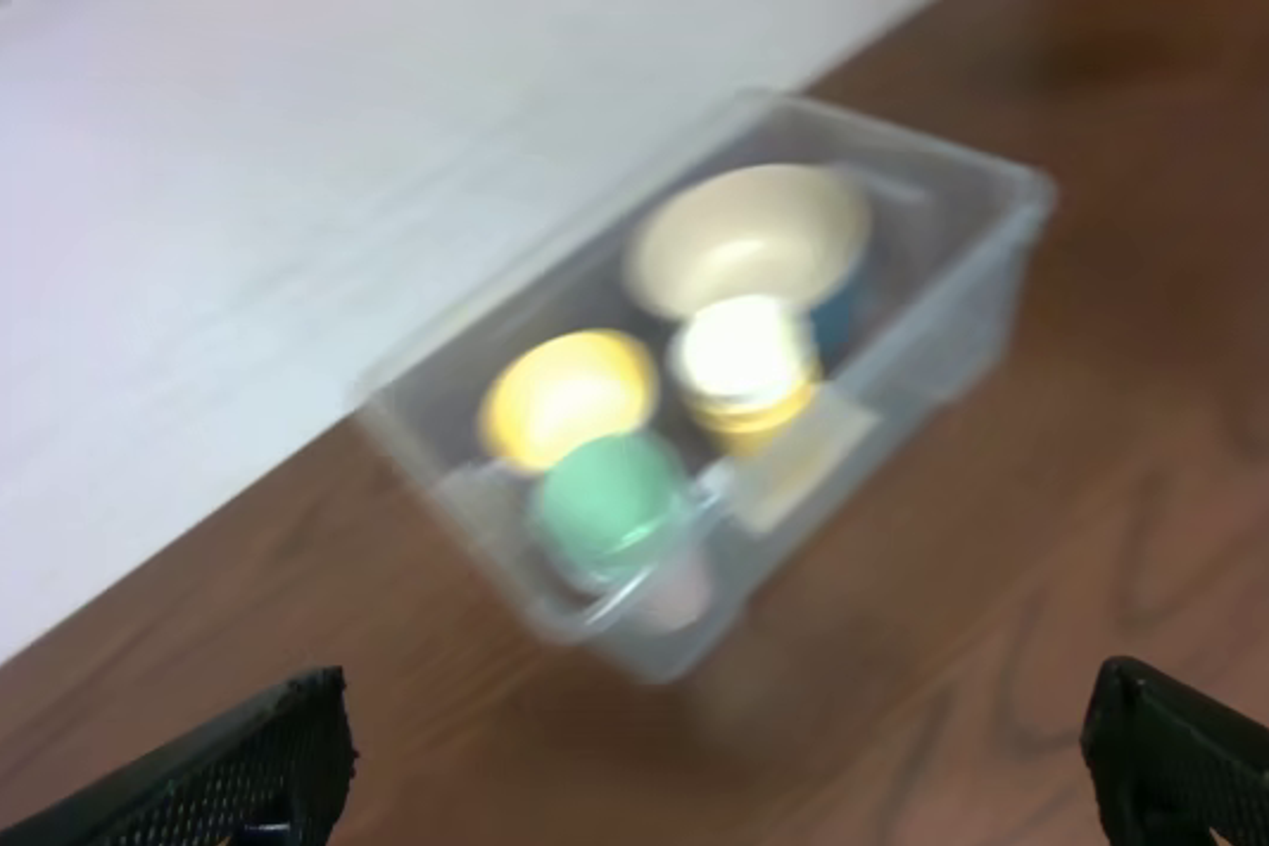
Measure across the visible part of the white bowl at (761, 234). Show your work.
Actual span ~ 16.8 cm
Edge pixels: (631, 247), (866, 234)
Span in pixels = sqrt((866 - 631)**2 + (247 - 234)**2) = 235 px
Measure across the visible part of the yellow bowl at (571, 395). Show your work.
Actual span ~ 12.7 cm
Edge pixels: (481, 433), (649, 360)
Span in pixels = sqrt((649 - 481)**2 + (433 - 360)**2) = 183 px
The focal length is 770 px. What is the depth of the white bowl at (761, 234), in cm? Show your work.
Distance = focal length * actual span / span in pixels = 770 * 16.8 / 235 = 55.0 cm
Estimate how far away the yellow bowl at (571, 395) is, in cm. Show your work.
Distance = focal length * actual span / span in pixels = 770 * 12.7 / 183 = 53.4 cm
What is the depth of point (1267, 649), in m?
0.40
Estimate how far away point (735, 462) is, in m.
0.48
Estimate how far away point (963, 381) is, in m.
0.54
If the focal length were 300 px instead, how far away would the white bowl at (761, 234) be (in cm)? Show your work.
Distance = focal length * actual span / span in pixels = 300 * 16.8 / 235 = 21.4 cm
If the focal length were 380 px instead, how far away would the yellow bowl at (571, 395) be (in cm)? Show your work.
Distance = focal length * actual span / span in pixels = 380 * 12.7 / 183 = 26.4 cm
